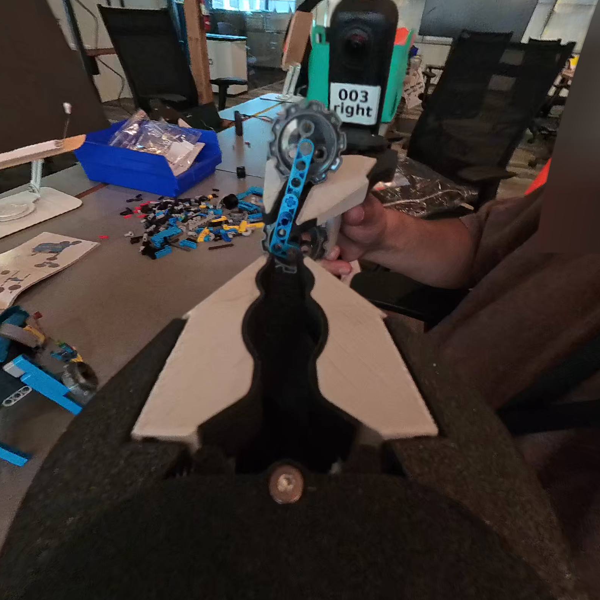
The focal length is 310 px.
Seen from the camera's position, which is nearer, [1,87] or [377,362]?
[377,362]

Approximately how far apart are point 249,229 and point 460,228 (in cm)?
37.7

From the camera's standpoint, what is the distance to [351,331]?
9.1 centimetres

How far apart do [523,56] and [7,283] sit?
62.83 inches

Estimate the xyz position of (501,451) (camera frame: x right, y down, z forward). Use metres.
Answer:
(0.039, 0.030, 0.063)

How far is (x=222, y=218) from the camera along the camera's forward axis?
2.091 ft

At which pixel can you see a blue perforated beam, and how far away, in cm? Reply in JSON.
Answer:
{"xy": [291, 197], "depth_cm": 14.7}

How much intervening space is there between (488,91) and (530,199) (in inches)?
44.70

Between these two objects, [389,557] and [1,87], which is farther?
[1,87]

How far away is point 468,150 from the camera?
1.218m

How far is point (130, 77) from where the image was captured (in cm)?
145.7

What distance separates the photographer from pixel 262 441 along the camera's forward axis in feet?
1.043

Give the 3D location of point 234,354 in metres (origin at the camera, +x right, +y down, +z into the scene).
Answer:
(-0.018, 0.014, 0.082)

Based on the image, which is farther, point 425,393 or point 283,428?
point 283,428

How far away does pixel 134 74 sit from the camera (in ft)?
4.804

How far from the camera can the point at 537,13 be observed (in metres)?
4.812

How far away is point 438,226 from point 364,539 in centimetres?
41.5

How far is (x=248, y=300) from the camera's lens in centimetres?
10.2
